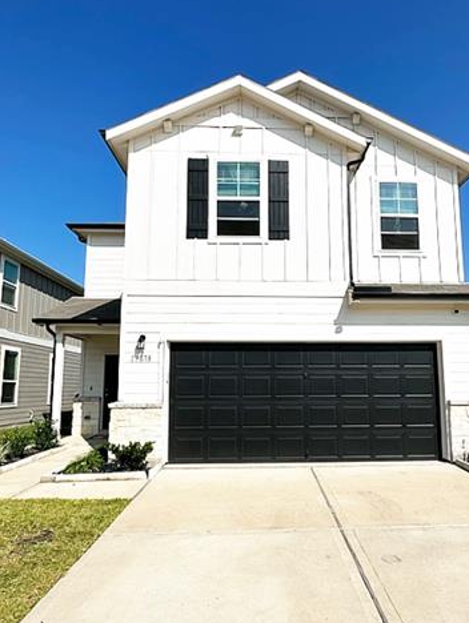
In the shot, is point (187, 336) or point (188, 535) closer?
point (188, 535)

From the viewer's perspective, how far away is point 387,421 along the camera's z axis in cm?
871

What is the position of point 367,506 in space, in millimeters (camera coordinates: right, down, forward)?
(1779, 2604, 5645)

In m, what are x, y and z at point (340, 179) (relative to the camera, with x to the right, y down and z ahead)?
(2.30, -2.82, 9.57)

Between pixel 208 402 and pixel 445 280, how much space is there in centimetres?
568

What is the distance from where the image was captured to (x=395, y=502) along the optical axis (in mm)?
5779

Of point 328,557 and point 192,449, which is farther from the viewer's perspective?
point 192,449

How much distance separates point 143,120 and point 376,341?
260 inches

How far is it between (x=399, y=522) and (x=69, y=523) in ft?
12.8

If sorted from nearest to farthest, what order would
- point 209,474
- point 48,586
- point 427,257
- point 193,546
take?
1. point 48,586
2. point 193,546
3. point 209,474
4. point 427,257

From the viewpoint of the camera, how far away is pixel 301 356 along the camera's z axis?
29.6ft

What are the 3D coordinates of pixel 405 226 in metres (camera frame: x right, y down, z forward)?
(3.79, -1.86, 9.64)

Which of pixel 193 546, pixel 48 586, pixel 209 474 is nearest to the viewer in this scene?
pixel 48 586

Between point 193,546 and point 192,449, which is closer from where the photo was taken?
point 193,546

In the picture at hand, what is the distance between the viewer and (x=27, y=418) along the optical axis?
17.2 metres

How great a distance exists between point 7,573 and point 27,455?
21.7ft

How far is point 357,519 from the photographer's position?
16.8ft

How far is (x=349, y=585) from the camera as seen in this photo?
3527 millimetres

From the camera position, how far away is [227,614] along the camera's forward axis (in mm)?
3196

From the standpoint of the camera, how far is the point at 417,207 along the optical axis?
31.9ft

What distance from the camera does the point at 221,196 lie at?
954 centimetres

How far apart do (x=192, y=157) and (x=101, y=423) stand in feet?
26.8

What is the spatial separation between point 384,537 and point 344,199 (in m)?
6.95
